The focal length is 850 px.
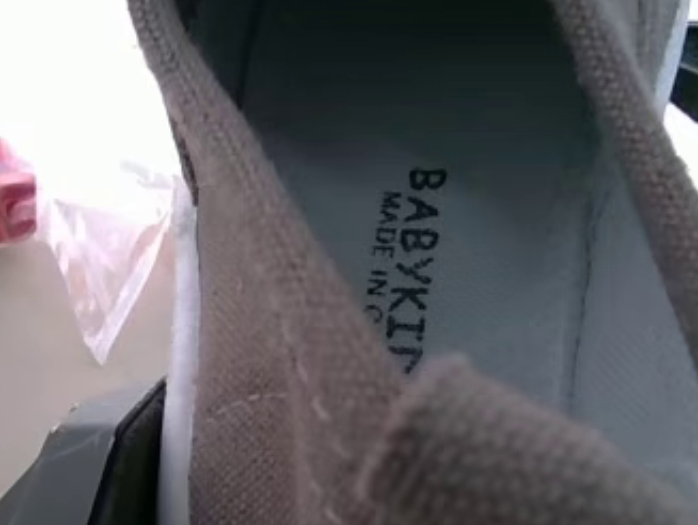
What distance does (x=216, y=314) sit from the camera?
2.88 inches

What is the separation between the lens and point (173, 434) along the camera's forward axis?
77mm

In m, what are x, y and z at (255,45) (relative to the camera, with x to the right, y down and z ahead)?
(-0.013, -0.029, 0.117)

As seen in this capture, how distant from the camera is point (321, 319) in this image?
0.061 metres

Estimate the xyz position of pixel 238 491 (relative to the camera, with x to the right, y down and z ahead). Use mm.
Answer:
(-9, 19, 69)

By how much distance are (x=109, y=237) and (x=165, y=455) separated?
0.414 m

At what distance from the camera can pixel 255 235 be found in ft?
0.218

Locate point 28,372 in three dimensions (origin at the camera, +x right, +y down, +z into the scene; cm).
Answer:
(-15.7, 5.4, 40.3)

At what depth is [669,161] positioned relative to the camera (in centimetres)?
6.6

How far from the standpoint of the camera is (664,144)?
0.219ft

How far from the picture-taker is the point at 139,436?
0.260ft

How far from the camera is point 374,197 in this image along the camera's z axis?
0.123m

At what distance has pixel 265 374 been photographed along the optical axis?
6.7cm
